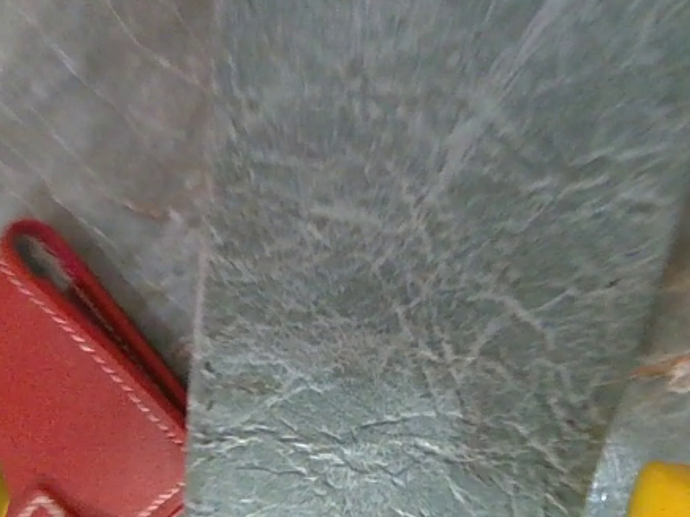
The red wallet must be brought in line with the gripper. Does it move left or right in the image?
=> Right
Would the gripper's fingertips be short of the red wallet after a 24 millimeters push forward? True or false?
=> True
